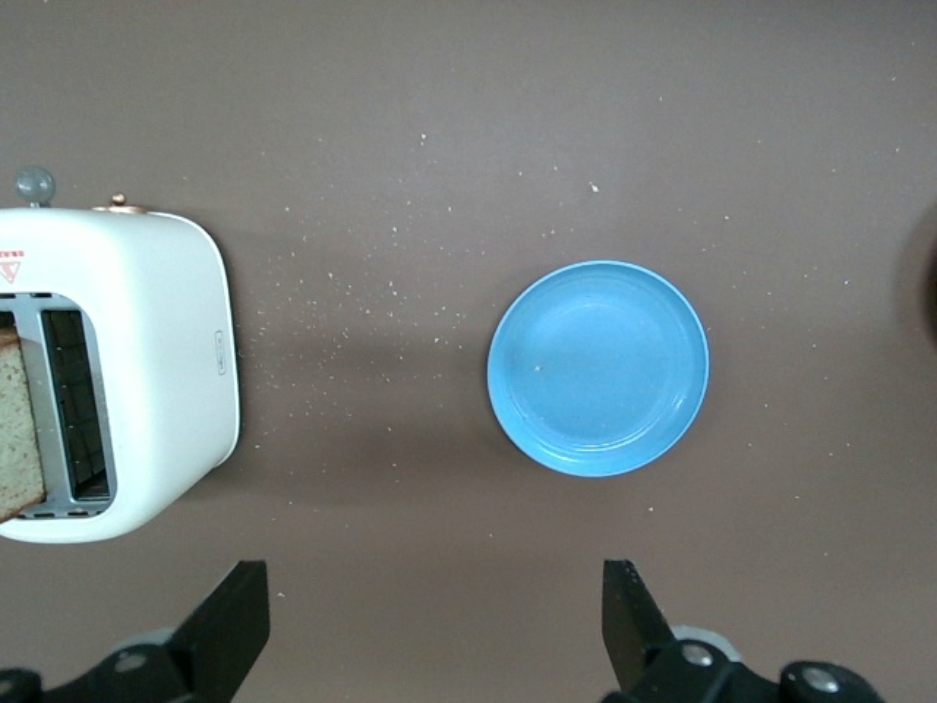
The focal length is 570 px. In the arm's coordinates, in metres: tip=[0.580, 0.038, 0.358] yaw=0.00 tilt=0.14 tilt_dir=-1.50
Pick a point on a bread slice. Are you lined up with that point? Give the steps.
Bread slice: pixel (21, 467)
Spot straight below the gripper: (458, 337)
Offset right in the picture ≈ -0.272 m
Offset up in the picture ≈ -0.045 m
Picture right, in the arm's axes = (cos(yaw), sin(yaw)) = (cos(0.00), sin(0.00)) = (1.000, 0.000)
Picture up, in the arm's axes = (-sin(yaw), cos(yaw)) = (0.000, 1.000)
Move = offset right × picture right + offset up × picture up = -0.272 × (1.000, 0.000) + (-0.045) × (0.000, 1.000) = (-0.272, -0.045) m
Target = tip + move = (0.580, 0.038) + (-0.272, -0.045) = (0.308, -0.007) m
Distance to move = √((-0.272)² + (-0.045)²) = 0.276 m
Lined up (within 0.02 m)? 0.276 ≥ 0.02, so no
